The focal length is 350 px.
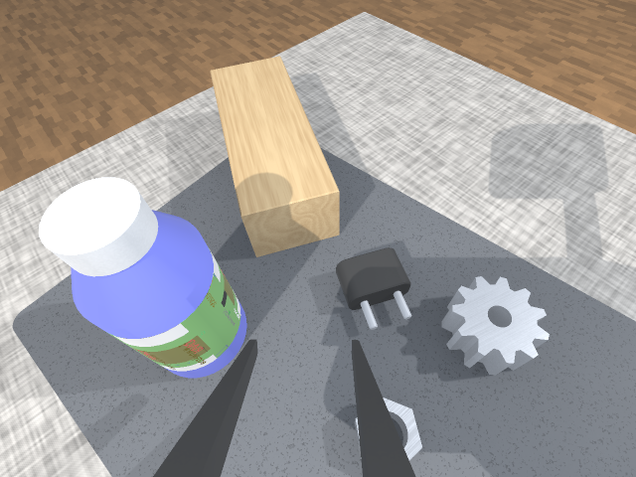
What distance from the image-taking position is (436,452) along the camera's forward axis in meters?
0.159

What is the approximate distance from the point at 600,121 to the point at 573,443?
240 millimetres

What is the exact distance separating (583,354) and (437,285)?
77mm

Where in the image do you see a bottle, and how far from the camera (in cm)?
(145, 277), 11.7 cm

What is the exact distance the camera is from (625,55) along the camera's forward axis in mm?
1841

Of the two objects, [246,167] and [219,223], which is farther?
[219,223]

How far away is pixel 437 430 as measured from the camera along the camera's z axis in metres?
0.164

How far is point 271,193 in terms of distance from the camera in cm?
19.3

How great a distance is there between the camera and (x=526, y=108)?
287mm

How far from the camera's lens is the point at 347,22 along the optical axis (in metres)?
0.381

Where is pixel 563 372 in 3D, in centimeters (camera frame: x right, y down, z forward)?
(12.2, 6.6, 17.5)

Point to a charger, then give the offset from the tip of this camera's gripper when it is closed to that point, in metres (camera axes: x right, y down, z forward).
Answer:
(374, 282), offset (0.035, -0.017, 0.055)

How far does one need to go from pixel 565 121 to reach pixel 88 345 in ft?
1.188

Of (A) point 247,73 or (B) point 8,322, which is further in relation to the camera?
(A) point 247,73

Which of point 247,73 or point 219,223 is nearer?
point 219,223

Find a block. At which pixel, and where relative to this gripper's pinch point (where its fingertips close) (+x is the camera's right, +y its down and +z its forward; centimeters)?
(274, 158), offset (-2.0, -8.7, 7.5)

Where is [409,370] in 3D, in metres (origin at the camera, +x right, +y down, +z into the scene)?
(0.047, 0.067, 0.179)

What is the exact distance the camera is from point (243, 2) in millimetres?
2398

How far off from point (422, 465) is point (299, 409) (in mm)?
60

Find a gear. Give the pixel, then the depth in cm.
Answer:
(488, 335), 16.5 cm

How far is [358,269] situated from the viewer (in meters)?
0.192
